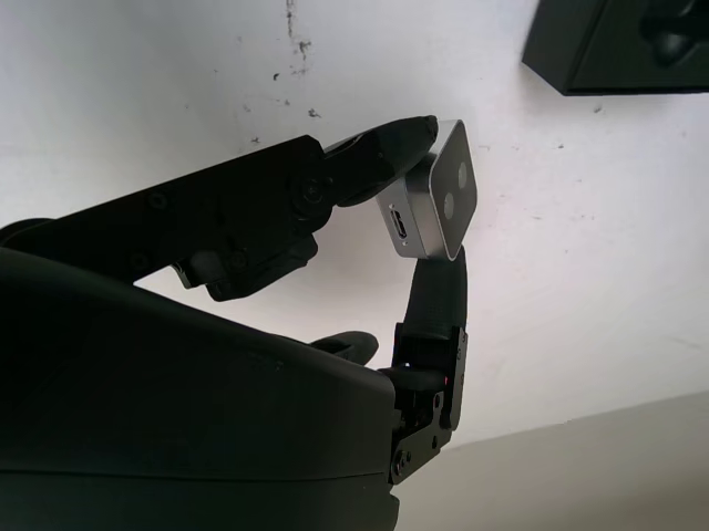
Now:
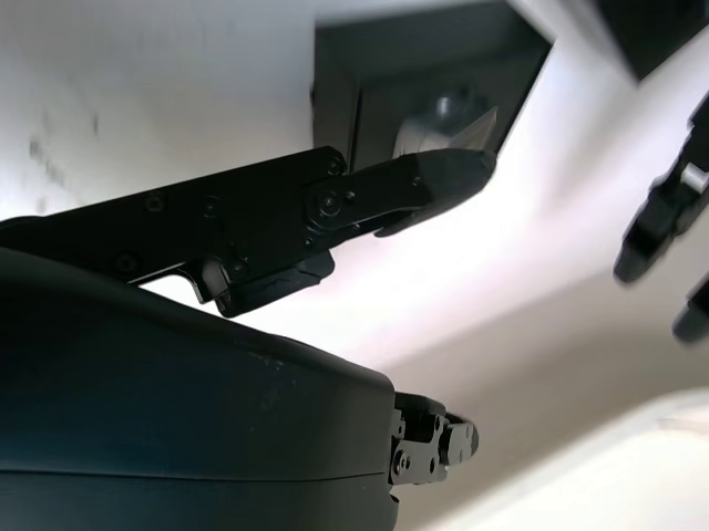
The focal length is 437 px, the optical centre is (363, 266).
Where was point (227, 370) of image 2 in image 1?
on the gripper
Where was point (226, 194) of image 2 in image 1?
on the gripper
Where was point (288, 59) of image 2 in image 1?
out of view
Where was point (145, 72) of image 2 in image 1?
out of view
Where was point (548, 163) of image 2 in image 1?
out of view
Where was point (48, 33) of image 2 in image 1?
out of view
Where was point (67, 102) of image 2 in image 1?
out of view
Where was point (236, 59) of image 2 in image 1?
out of view
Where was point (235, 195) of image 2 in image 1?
on the gripper
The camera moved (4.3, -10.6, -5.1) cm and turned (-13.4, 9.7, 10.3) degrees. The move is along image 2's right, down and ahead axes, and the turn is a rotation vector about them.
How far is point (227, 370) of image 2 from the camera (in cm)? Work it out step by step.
Same point in image 1: it moves with the camera, so can't triangulate
Estimated depth ≈ 6.3 cm
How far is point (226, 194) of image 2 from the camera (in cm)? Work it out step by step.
Same point in image 1: it moves with the camera, so can't triangulate
Estimated depth ≈ 7.9 cm
